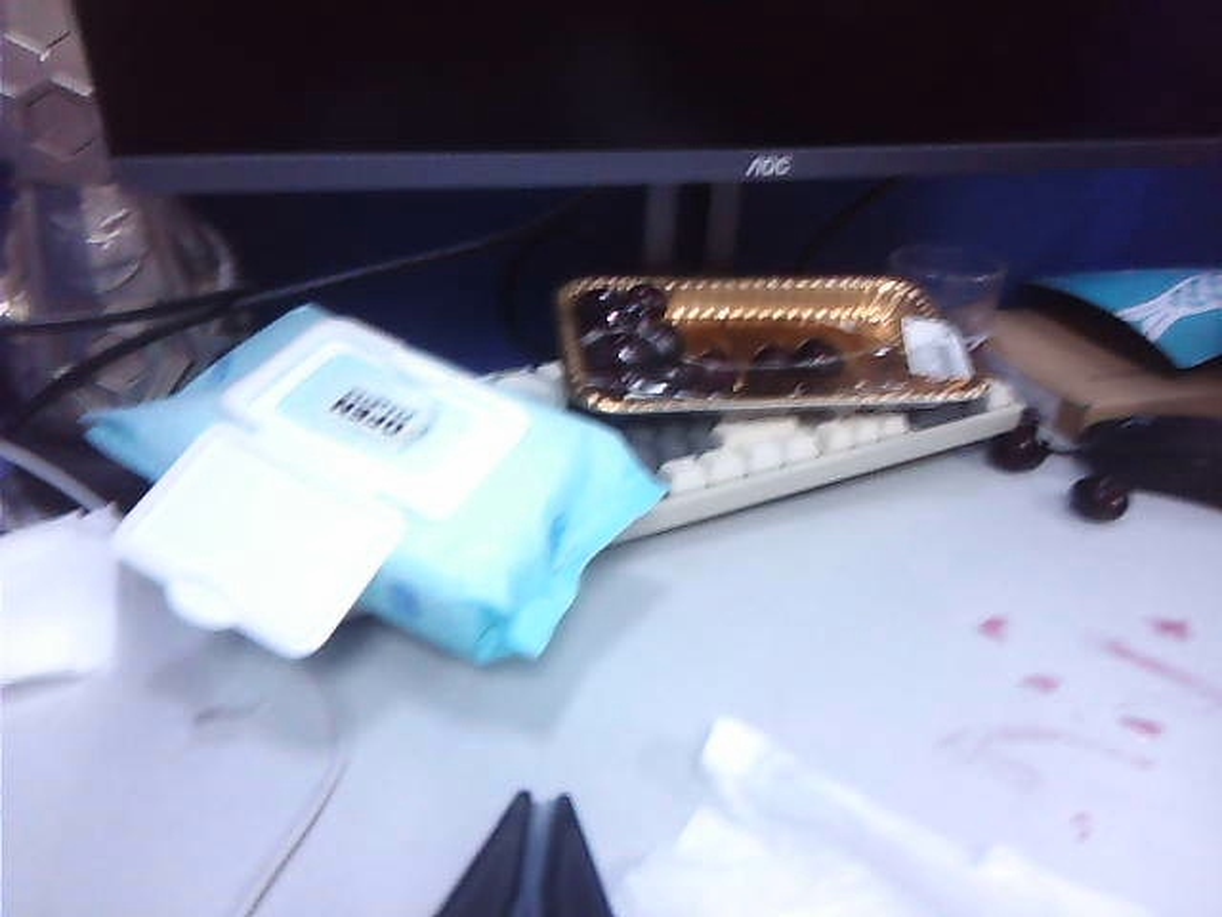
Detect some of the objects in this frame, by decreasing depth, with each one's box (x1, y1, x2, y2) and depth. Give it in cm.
brown cardboard box: [989, 308, 1222, 436]; 61.1 cm
blue wet wipes pack: [1033, 267, 1222, 369]; 60.7 cm
clear plastic cup: [888, 245, 1004, 350]; 58.5 cm
gold plastic tray: [556, 275, 987, 415]; 55.5 cm
dark red cherry: [989, 409, 1048, 472]; 52.8 cm
dark red cherry: [624, 285, 668, 321]; 52.4 cm
dark red cherry: [575, 287, 624, 334]; 50.8 cm
dark red cherry: [794, 338, 844, 378]; 49.5 cm
dark red cherry: [638, 321, 684, 361]; 49.3 cm
dark red cherry: [752, 344, 794, 371]; 49.2 cm
dark red cherry: [1071, 474, 1130, 522]; 48.3 cm
dark red cherry: [691, 348, 739, 394]; 47.3 cm
white keyboard: [493, 363, 1023, 541]; 45.2 cm
white tissue: [0, 508, 118, 686]; 40.2 cm
black computer monitor: [76, 0, 1222, 191]; 36.8 cm
blue wet wipes pack: [86, 306, 664, 663]; 35.5 cm
teal plastic packet: [86, 306, 664, 663]; 33.4 cm
white tissue: [615, 718, 1148, 917]; 30.2 cm

